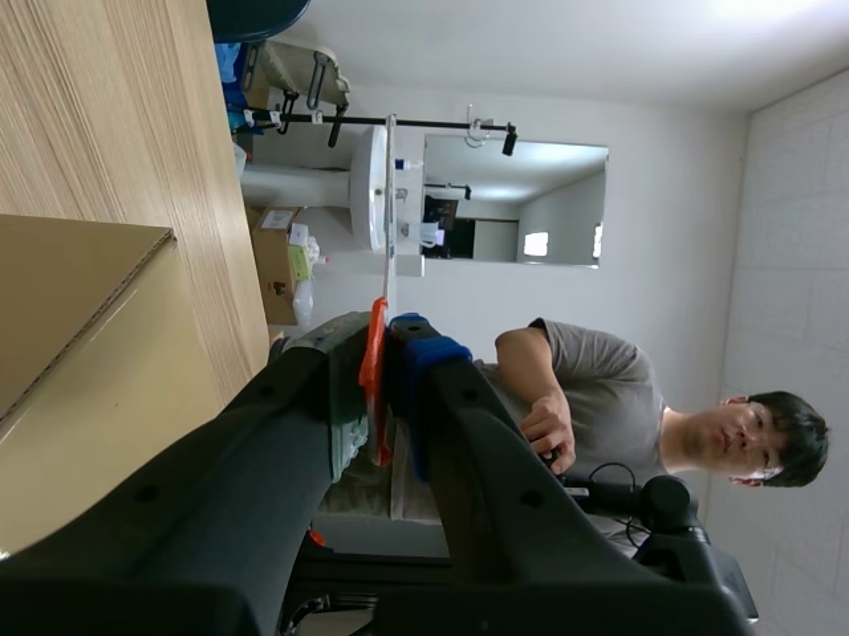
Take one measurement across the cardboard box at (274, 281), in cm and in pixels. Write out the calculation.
Physical span ~ 47.2 cm
Opposite edges: (274, 208), (274, 323)
Span in the image = 323 - 208 = 115 px
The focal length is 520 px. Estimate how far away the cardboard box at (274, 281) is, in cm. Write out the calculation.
Depth = focal length * physical span / span in the image = 520 * 47.2 / 115 = 213.4 cm
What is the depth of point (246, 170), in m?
2.082
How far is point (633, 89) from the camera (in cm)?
202.1
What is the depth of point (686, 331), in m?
2.278
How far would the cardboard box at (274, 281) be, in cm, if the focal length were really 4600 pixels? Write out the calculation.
Depth = focal length * physical span / span in the image = 4600 * 47.2 / 115 = 1888.0 cm
